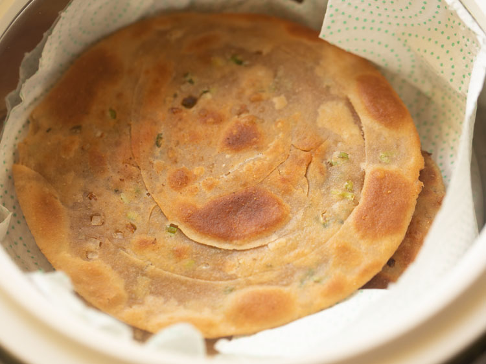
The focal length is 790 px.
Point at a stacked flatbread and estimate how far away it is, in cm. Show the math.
Position in the image: (218, 172)
Opposite edges: (17, 179), (422, 166)
Size in the image = √((422 − 17)² + (179 − 166)²) = 405 px
True size ≈ 17.8 cm
Distance from the camera = focal length × true size / size in the image = 790 × 17.8 / 405 = 34.7 cm
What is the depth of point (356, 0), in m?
0.359
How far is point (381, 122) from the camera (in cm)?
35.0
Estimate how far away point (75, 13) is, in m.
0.358
